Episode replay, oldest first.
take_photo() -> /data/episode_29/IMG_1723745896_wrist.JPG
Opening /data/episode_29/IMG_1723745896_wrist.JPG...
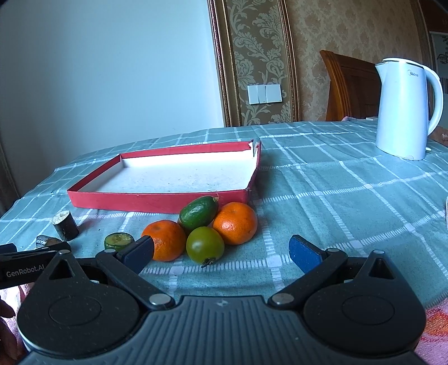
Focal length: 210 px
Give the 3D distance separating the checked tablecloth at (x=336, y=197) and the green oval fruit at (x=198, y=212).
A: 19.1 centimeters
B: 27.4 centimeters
A
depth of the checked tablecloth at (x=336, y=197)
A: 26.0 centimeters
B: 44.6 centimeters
A
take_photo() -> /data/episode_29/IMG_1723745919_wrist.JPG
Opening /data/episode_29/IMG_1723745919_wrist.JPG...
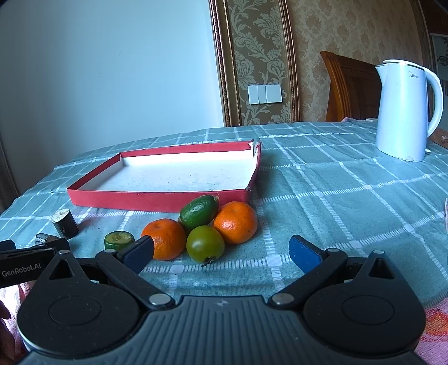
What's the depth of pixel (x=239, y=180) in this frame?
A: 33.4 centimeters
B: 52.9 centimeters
A
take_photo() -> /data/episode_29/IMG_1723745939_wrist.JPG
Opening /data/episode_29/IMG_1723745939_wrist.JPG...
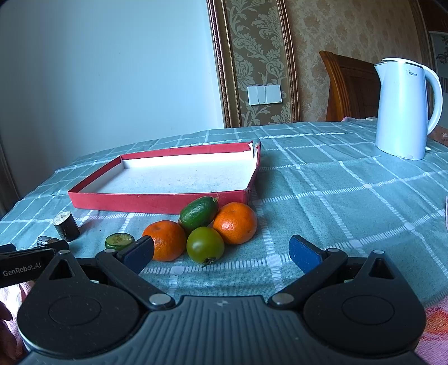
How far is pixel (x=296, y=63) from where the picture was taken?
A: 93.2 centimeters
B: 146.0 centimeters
A
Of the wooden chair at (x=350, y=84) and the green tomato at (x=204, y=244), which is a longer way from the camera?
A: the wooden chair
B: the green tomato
A
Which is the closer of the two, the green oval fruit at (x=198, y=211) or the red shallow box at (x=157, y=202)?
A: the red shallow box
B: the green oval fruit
B
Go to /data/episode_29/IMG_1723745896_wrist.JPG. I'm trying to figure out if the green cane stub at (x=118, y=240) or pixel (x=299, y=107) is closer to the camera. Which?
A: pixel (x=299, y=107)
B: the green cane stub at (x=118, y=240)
B
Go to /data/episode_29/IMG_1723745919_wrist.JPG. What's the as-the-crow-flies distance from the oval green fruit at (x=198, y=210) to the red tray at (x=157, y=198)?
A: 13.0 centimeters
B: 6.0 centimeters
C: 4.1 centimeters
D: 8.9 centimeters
D
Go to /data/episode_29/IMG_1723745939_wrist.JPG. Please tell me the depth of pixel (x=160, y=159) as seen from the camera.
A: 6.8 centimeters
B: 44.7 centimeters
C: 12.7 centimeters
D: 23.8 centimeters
B
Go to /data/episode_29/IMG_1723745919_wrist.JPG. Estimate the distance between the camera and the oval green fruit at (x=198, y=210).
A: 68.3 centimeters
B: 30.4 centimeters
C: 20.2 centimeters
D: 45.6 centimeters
C
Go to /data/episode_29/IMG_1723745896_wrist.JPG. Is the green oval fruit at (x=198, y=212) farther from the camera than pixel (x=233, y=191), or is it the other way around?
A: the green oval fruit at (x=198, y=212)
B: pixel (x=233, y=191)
B
